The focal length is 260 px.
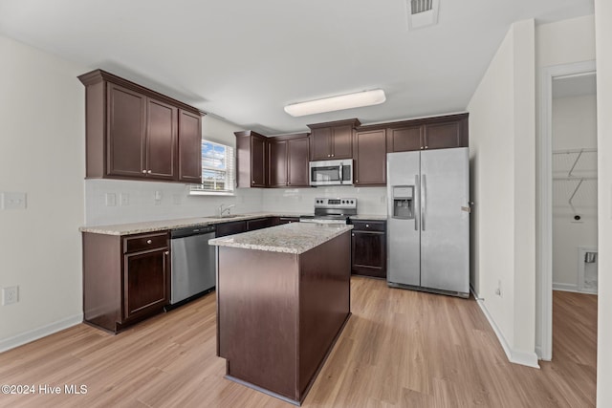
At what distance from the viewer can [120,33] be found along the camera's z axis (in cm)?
203

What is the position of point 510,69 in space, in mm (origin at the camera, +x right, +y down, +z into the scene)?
(1537, -1015, 1973)

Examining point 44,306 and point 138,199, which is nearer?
point 44,306

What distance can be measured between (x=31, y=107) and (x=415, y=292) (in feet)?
14.2

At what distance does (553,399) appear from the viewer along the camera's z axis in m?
1.55

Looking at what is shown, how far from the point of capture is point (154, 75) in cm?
270

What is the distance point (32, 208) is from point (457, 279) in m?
4.31

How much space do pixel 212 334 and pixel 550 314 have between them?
2667 millimetres

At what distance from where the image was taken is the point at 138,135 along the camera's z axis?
270cm

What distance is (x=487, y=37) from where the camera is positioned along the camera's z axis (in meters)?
2.08

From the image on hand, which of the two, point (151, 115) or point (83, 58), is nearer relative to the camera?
point (83, 58)

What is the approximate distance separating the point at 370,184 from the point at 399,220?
929mm

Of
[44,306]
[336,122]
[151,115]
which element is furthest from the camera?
[336,122]

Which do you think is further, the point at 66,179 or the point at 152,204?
the point at 152,204

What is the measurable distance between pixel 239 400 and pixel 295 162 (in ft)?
12.3

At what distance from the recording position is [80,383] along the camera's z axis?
1.71m

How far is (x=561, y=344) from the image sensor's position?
2121 mm

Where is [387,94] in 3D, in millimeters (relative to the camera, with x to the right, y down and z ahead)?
(996, -1340, 3193)

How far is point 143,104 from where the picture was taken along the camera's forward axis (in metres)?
2.74

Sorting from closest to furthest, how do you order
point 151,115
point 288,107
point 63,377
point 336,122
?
1. point 63,377
2. point 151,115
3. point 288,107
4. point 336,122

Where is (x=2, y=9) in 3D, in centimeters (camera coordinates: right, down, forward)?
(-206, -132, 178)

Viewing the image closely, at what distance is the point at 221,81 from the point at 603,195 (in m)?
3.07

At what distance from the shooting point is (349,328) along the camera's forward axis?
244 centimetres
